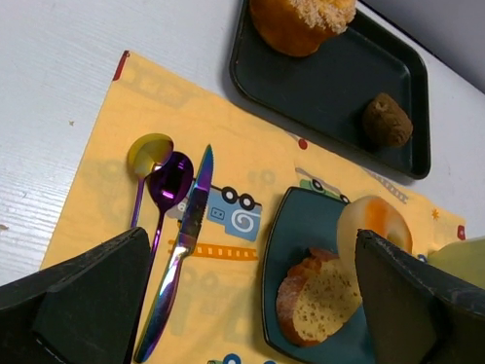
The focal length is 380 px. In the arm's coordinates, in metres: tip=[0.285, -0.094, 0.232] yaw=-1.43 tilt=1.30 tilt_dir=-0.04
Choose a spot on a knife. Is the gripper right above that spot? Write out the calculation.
Knife: pixel (182, 250)
Going straight down, the gripper lands at: (114, 290)
Error right in the picture ≈ 0.055 m
Error up in the picture ≈ 0.040 m
Picture right, in the arm's axes = (cos(yaw), sin(yaw)) = (cos(-1.43), sin(-1.43)) = (0.140, -0.990)
Picture up, in the arm's axes = (-sin(yaw), cos(yaw)) = (0.990, 0.140)
Move = error right × picture right + error up × picture up = 0.055 × (0.140, -0.990) + 0.040 × (0.990, 0.140) = (0.047, -0.049) m
New position = tip + move = (0.285, -0.094) + (0.047, -0.049) = (0.332, -0.143) m
Length of the move = √(0.047² + (-0.049)²) = 0.068 m
Lined up (within 0.02 m)? 0.068 ≥ 0.02, so no
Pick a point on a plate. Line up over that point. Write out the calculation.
Plate: pixel (291, 239)
Going straight down, the gripper lands at: (114, 290)
Error right in the picture ≈ 0.169 m
Error up in the picture ≈ 0.063 m
Picture right, in the arm's axes = (cos(yaw), sin(yaw)) = (cos(-1.43), sin(-1.43)) = (0.140, -0.990)
Picture up, in the arm's axes = (-sin(yaw), cos(yaw)) = (0.990, 0.140)
Move = error right × picture right + error up × picture up = 0.169 × (0.140, -0.990) + 0.063 × (0.990, 0.140) = (0.086, -0.158) m
New position = tip + move = (0.285, -0.094) + (0.086, -0.158) = (0.371, -0.252) m
Length of the move = √(0.086² + (-0.158)²) = 0.180 m
Lined up already (within 0.02 m)? 0.180 ≥ 0.02, so no
